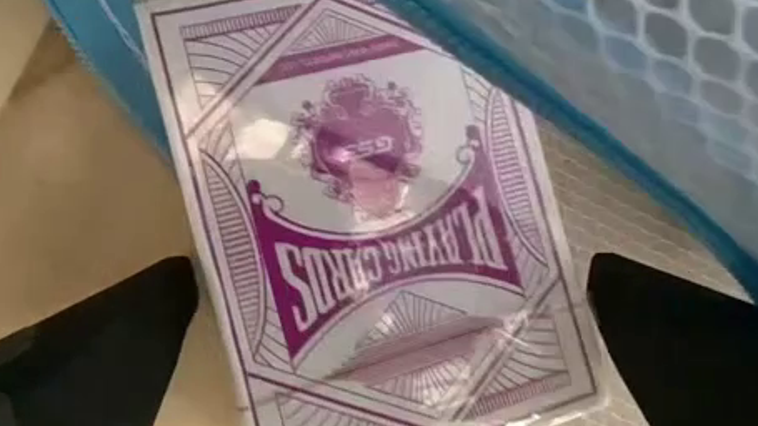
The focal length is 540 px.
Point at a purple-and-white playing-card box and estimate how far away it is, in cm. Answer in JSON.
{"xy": [375, 238], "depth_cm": 9.2}
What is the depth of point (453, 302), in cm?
9.4
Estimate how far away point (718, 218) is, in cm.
7.0
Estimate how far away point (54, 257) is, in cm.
10.6
